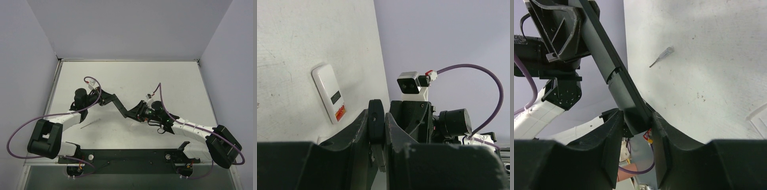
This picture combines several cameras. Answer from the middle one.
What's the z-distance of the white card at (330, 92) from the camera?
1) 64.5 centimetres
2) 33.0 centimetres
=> 2) 33.0 centimetres
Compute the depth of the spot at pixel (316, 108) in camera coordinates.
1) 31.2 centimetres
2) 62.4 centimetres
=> 1) 31.2 centimetres
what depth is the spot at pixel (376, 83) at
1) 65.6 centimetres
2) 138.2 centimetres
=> 1) 65.6 centimetres
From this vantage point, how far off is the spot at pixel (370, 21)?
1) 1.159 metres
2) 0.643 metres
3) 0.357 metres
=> 2) 0.643 metres
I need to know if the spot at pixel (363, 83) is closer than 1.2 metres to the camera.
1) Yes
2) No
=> 1) Yes
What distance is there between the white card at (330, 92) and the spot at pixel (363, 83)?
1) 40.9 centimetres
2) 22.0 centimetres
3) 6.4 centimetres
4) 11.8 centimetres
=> 2) 22.0 centimetres
